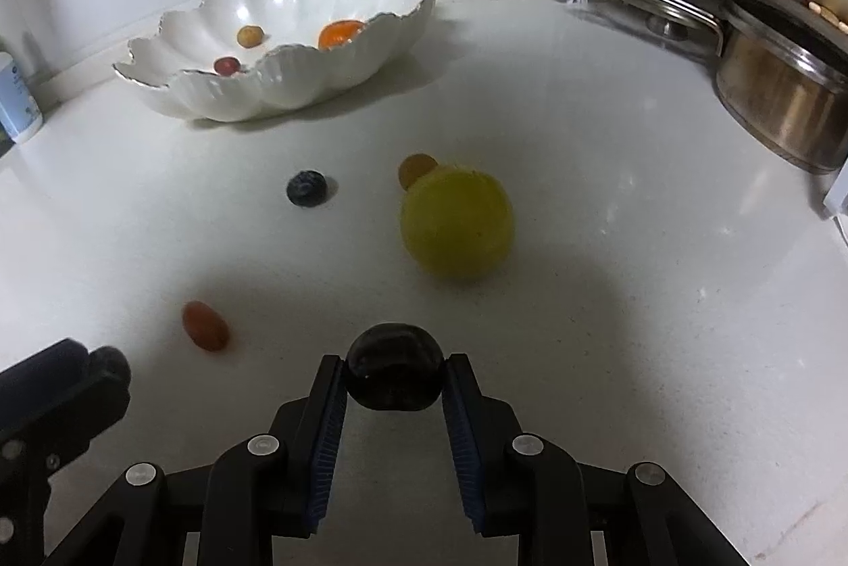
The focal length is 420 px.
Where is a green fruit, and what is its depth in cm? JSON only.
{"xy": [457, 224], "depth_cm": 15.5}
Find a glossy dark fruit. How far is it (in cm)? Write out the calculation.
Position in the image: (393, 370)
Opposite edges: (345, 367), (442, 367)
Apparent size = 442 - 345 = 97 px
True size ≈ 2.7 cm
Distance = focal length × true size / apparent size = 420 × 2.7 / 97 = 11.7 cm
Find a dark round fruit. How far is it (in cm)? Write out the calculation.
Position in the image: (307, 190)
Opposite edges: (286, 188), (328, 188)
Apparent size = 328 - 286 = 42 px
True size ≈ 2.3 cm
Distance = focal length × true size / apparent size = 420 × 2.3 / 42 = 23.0 cm
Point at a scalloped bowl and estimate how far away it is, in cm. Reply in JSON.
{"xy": [284, 74], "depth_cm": 22.5}
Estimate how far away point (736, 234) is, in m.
0.18
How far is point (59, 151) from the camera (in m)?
0.33
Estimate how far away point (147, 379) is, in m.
0.17
